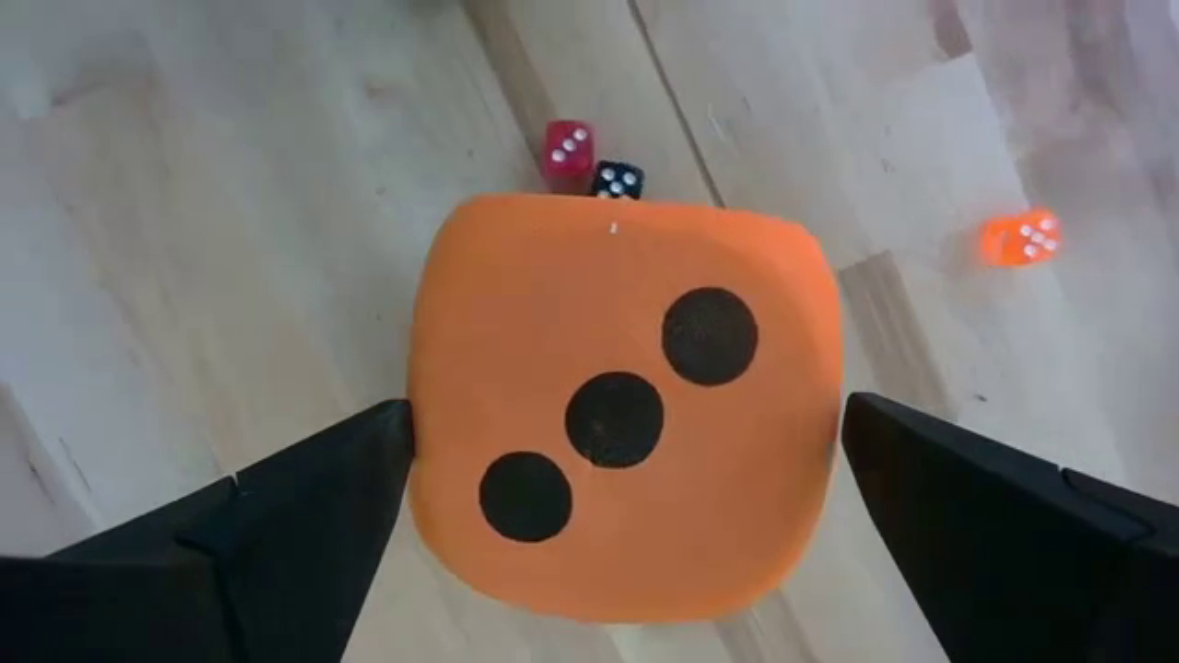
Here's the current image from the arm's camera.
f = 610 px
Before the grasp: does the orange die fit within a 10 cm grip aperture? Reply YES or NO. Answer: YES
i need the depth for the orange die
(in centimeters) Answer in a sentence. Answer: The camera is separated from the orange die by 10.6 cm.
